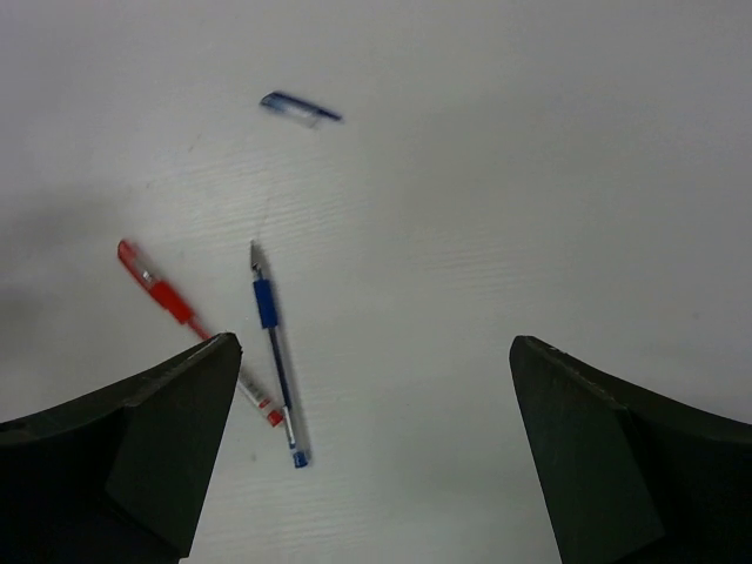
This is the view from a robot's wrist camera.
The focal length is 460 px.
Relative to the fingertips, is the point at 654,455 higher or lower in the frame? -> lower
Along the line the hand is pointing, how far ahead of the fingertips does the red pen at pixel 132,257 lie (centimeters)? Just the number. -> 11.6
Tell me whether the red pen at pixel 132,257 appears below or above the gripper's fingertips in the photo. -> above
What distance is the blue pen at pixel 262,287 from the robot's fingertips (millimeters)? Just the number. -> 145
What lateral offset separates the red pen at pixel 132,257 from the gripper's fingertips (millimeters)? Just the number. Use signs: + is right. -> -151
